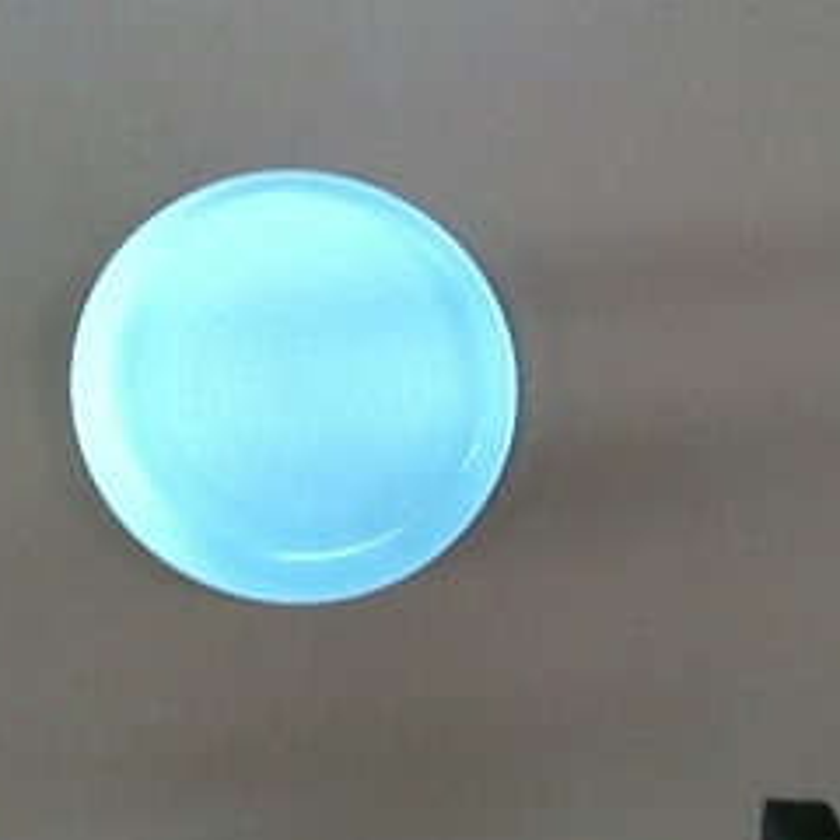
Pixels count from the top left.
- Can you estimate how wide the blue plate actually is?
A: 18.6 cm
B: 31.3 cm
- A: 18.6 cm
